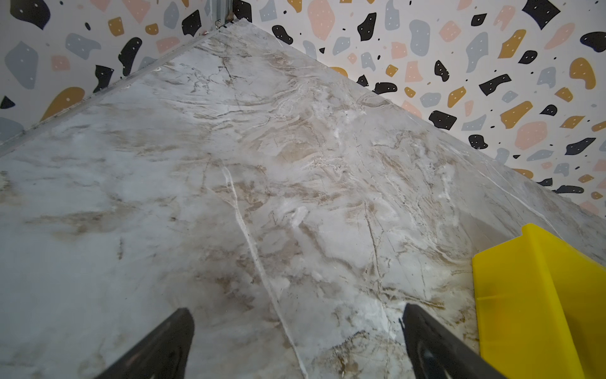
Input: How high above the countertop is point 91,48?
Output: Its height is 0.000 metres.
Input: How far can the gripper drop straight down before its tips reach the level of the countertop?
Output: The drop is 0.096 metres.
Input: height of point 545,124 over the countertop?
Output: Its height is 0.079 metres.
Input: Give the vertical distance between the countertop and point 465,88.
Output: Its height is 0.064 metres.
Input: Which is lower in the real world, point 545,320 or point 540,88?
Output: Point 545,320 is lower.
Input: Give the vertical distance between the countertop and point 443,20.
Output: Its height is 0.130 metres.
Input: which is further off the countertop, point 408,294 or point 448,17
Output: It's point 448,17.
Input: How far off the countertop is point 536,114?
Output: It's 0.084 metres up.
